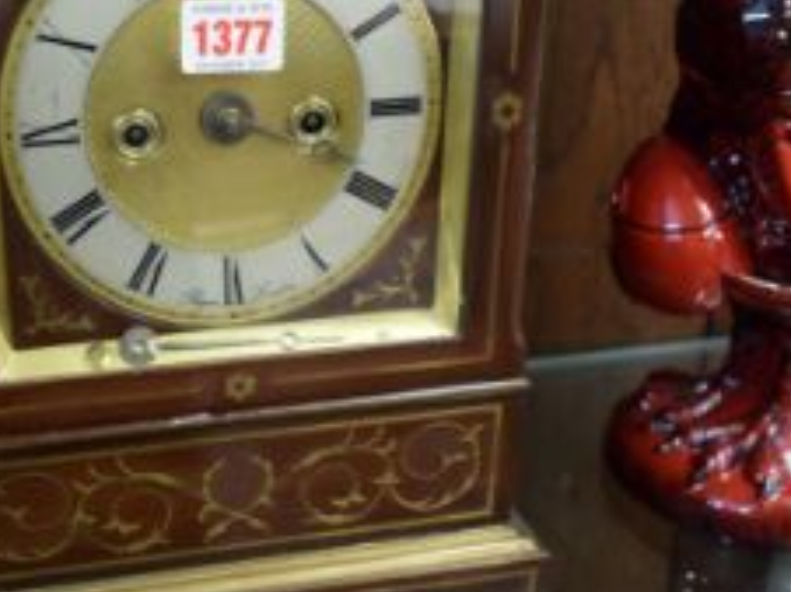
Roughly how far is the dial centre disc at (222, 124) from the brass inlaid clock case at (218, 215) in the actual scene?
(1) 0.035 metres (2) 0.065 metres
1
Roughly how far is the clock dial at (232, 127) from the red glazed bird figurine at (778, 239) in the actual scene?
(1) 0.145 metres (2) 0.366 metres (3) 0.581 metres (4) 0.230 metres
4
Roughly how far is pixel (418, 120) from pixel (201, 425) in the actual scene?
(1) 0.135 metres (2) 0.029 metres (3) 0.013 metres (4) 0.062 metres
1
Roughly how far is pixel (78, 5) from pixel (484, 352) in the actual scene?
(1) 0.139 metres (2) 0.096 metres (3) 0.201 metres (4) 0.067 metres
3
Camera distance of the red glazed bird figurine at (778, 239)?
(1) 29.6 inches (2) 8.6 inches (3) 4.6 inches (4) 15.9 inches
1
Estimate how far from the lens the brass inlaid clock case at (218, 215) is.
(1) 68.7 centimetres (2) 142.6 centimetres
1
